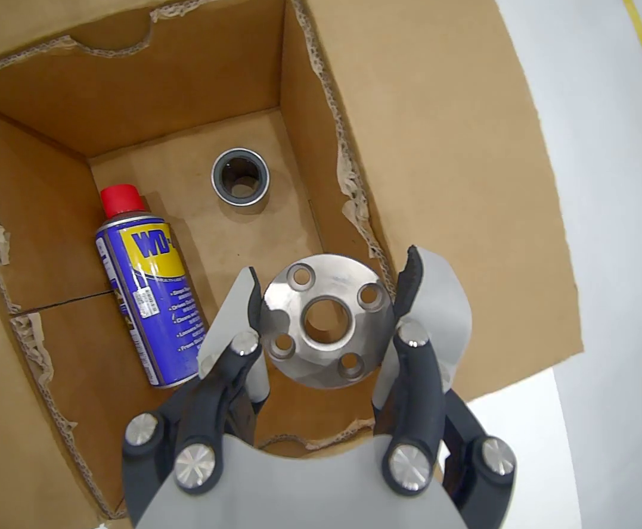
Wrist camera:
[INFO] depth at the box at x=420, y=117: 18.1cm
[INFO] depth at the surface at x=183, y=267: 28.1cm
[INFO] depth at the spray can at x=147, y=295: 24.6cm
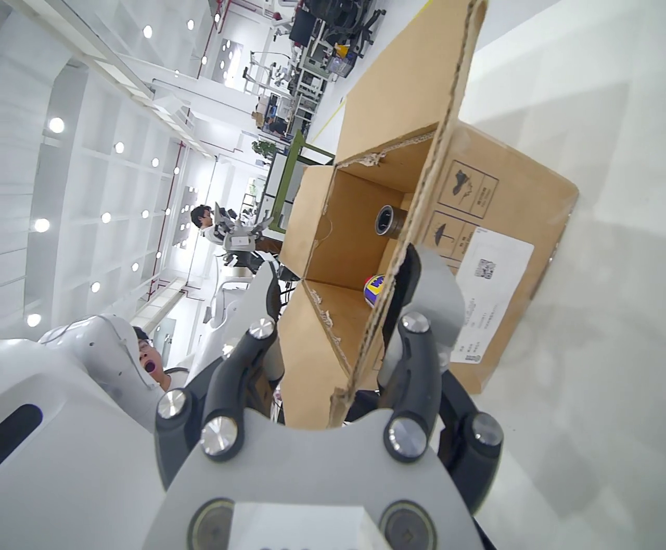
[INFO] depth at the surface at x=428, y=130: 19.3cm
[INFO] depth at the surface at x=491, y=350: 24.5cm
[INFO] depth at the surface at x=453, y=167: 17.4cm
